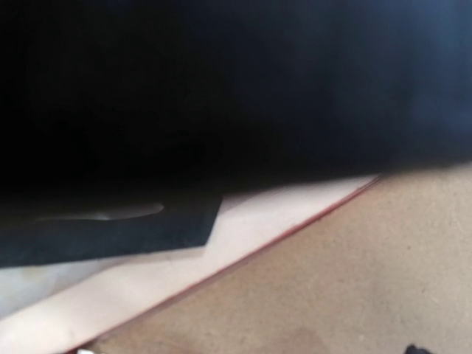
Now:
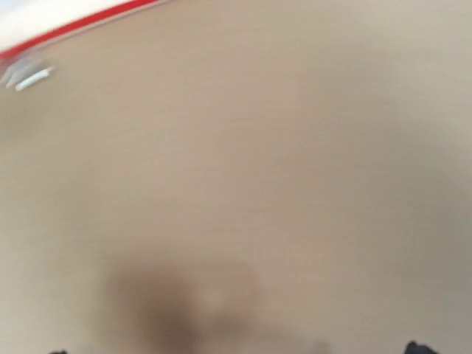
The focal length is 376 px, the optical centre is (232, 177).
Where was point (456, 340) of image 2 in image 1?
out of view
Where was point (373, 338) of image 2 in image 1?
out of view
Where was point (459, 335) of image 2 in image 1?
out of view
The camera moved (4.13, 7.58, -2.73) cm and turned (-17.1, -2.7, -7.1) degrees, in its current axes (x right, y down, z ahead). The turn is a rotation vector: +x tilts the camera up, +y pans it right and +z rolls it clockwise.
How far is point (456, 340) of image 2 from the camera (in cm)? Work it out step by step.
In image 1: out of view, so can't triangulate
Depth by eye: about 16.1 cm
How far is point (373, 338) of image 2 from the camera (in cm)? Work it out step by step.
In image 1: out of view, so can't triangulate
Depth by eye: about 15.2 cm
